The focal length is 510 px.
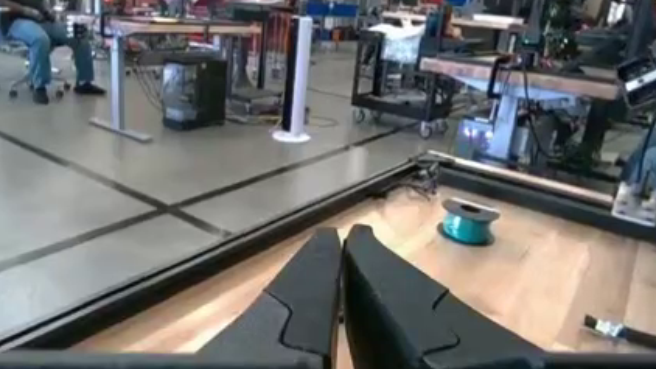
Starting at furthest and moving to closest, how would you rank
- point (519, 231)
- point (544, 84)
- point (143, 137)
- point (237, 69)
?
point (237, 69) → point (143, 137) → point (544, 84) → point (519, 231)

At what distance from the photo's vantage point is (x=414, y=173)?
78.4cm

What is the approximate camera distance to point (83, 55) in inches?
164.81

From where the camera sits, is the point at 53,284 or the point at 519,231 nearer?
the point at 519,231

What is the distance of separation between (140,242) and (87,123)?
1978 mm

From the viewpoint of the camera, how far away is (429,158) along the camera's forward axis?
2.733ft

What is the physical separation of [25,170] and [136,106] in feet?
5.376

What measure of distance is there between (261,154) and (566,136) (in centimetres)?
185.3

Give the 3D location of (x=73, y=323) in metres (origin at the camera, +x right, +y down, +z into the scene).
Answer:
(-0.187, 0.101, 0.361)

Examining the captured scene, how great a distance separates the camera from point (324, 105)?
4.813 meters

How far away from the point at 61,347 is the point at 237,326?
0.351 meters

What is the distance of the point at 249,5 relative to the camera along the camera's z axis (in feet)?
13.034

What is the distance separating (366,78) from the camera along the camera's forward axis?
16.020 ft

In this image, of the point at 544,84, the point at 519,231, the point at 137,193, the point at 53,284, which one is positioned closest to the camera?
the point at 519,231

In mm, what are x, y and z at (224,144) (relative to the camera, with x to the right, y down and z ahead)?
(-749, -293, 3586)

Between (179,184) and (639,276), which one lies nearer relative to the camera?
(639,276)

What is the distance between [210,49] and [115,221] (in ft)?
7.363

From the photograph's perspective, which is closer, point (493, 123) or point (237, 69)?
point (493, 123)

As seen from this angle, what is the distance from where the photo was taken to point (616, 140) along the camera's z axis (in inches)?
104.63

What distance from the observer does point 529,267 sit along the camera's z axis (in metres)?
0.555

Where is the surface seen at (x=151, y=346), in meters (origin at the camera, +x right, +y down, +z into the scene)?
(-0.131, 0.120, 0.370)

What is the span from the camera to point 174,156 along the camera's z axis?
10.582ft

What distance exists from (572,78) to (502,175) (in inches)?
58.01
